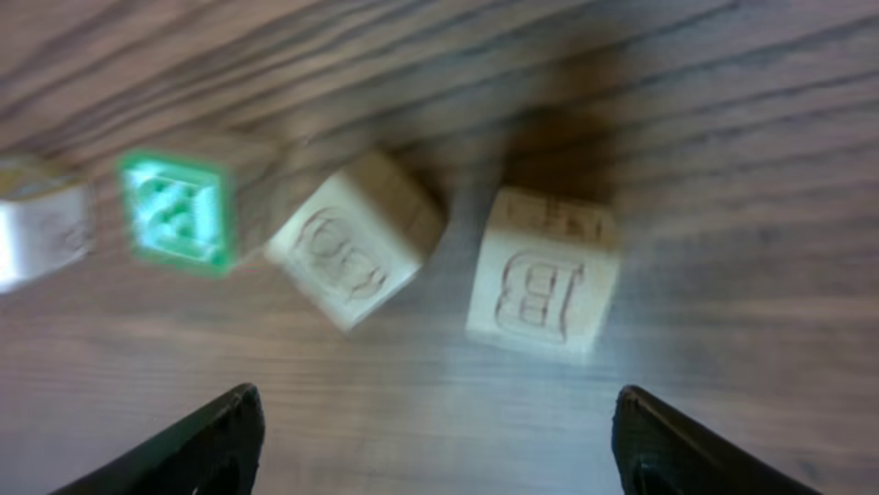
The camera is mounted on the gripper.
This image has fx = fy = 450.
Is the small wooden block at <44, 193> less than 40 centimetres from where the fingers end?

yes

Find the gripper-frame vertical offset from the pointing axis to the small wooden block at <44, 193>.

up 2.7 centimetres

